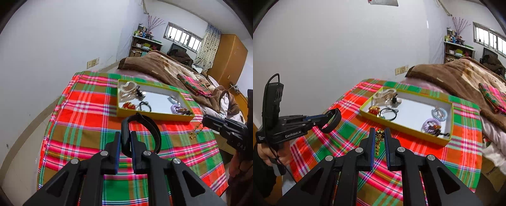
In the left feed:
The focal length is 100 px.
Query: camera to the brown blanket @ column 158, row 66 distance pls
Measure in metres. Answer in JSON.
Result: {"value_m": 0.645}
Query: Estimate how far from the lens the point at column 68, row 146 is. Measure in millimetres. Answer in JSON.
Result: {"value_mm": 168}
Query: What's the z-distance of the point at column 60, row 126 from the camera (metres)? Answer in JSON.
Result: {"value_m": 0.192}
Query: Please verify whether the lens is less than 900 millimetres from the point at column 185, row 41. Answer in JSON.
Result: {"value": false}
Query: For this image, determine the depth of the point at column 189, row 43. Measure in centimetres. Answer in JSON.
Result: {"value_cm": 172.0}
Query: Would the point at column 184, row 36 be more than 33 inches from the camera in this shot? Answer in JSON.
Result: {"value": true}
